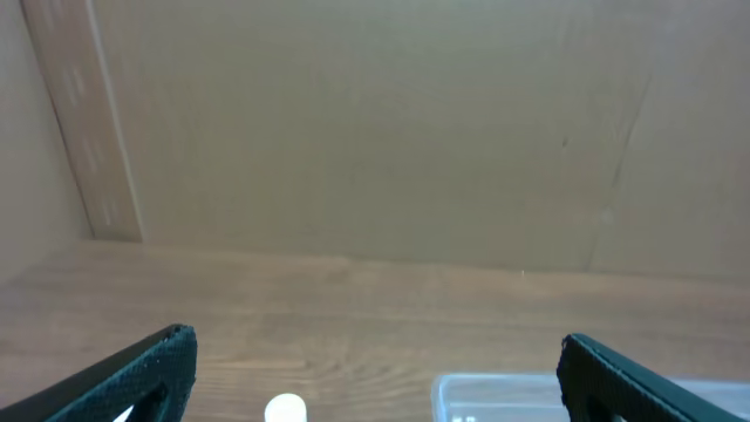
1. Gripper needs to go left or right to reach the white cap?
left
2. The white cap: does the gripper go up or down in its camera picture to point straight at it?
down
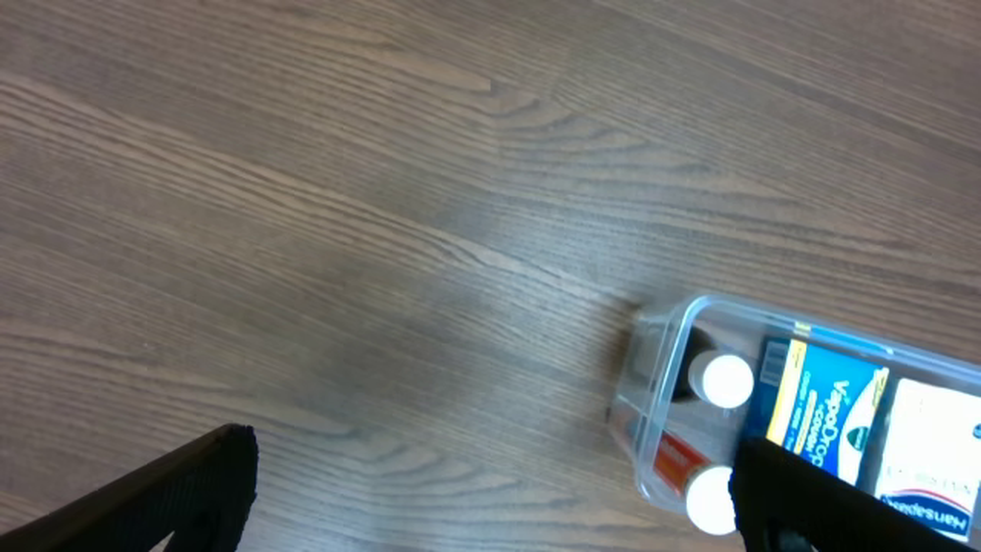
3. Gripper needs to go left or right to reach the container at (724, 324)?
right
